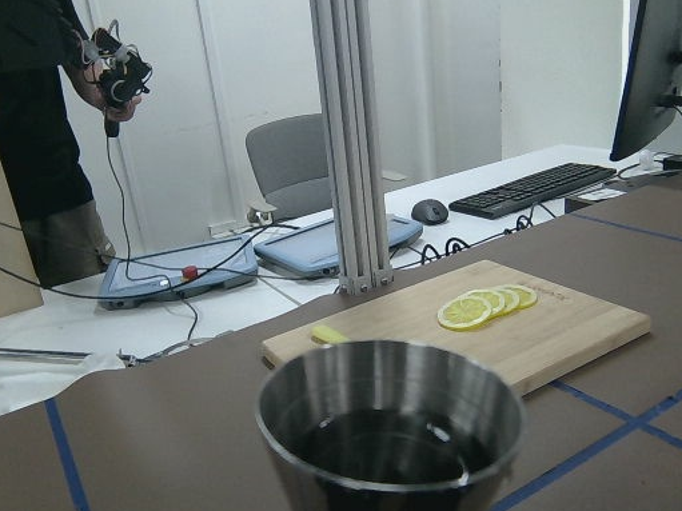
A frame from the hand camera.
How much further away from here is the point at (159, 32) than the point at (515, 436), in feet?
The depth gap between the point at (515, 436) and the farther point at (159, 32) is 7.3 ft.
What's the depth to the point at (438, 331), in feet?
The distance between the lens and the point at (438, 331) is 2.1 ft.
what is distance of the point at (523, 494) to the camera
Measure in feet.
The distance from the camera to the point at (523, 494) is 1.4 ft.
